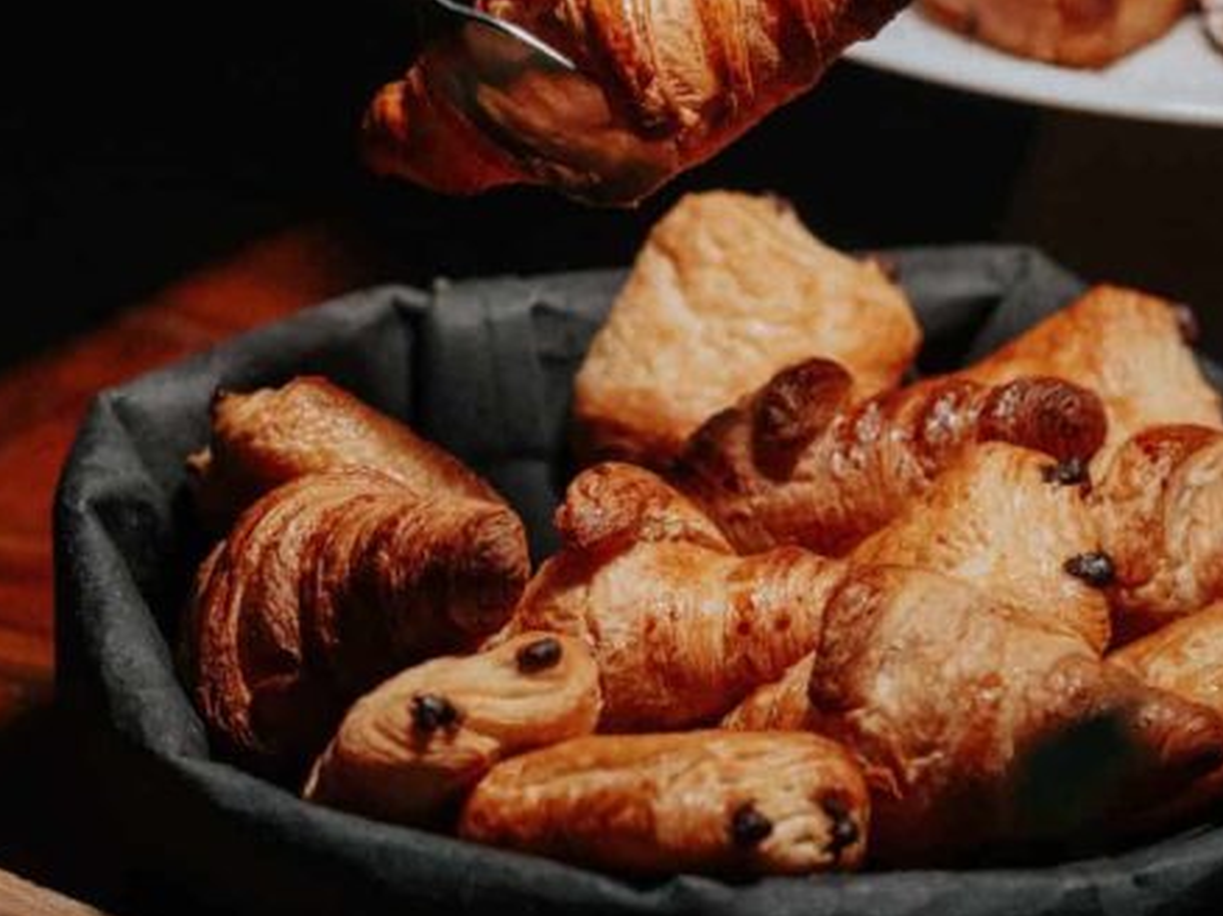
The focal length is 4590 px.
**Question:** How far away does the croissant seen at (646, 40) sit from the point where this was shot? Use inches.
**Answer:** Looks like 34.5 inches.

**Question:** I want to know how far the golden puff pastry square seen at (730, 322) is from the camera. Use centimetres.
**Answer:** About 98.6 centimetres.

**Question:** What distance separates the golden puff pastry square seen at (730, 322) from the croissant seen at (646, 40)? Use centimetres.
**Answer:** Straight line: 12.8 centimetres.

